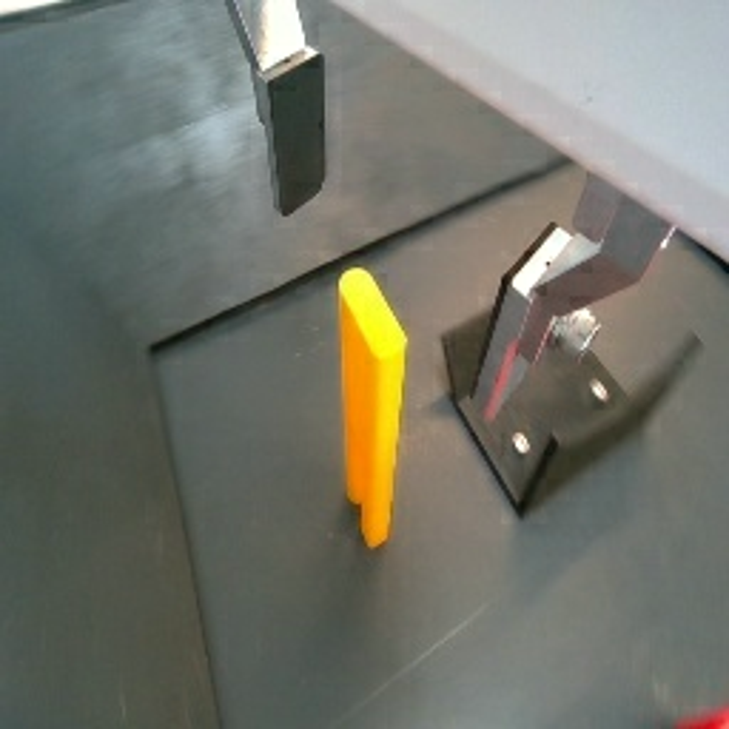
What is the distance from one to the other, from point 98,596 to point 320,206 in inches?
11.08

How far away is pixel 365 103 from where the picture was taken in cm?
41.0

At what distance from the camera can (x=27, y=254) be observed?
319mm

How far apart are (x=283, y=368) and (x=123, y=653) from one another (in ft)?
0.610

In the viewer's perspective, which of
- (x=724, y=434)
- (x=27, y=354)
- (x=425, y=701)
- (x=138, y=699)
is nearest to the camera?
(x=138, y=699)

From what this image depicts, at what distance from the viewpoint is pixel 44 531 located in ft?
0.745

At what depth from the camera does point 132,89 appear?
0.350m

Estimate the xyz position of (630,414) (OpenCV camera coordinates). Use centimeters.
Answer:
(17.7, 2.3, 28.5)

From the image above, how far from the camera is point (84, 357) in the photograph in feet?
1.011

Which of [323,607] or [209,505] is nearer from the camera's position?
[323,607]

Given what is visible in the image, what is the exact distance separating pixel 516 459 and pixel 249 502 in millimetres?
189

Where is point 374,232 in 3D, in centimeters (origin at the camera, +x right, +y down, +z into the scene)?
(1.7, -9.5, 41.9)

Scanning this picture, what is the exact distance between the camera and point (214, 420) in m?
0.341

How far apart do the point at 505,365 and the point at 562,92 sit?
0.053 metres

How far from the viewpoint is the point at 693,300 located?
393 millimetres

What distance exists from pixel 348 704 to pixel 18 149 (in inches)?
14.61

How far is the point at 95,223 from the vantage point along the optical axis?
346 millimetres

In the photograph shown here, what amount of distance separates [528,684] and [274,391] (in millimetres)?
227

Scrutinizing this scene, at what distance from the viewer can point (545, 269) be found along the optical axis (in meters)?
0.098

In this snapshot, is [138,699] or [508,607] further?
[508,607]

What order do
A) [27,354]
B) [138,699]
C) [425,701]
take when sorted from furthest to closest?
[27,354] → [425,701] → [138,699]

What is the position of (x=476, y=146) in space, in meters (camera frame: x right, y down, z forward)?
(0.122, -0.168, 0.450)
